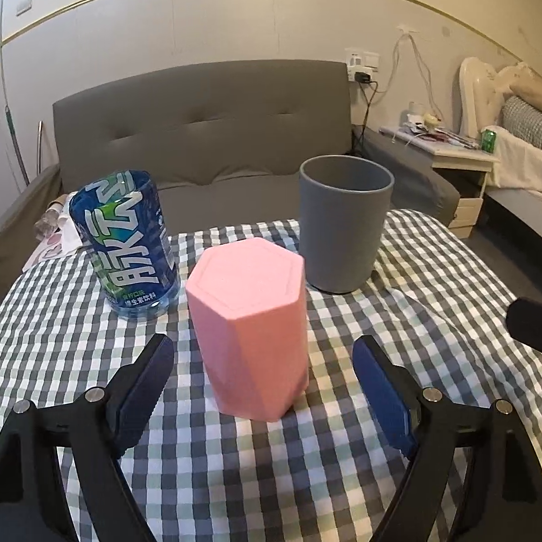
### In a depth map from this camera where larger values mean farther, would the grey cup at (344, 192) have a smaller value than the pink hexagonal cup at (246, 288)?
no

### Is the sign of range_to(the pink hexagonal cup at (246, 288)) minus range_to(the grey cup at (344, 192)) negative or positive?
negative

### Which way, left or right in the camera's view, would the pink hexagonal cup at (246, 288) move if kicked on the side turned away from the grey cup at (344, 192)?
right

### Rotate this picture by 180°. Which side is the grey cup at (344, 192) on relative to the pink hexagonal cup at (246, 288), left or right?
left

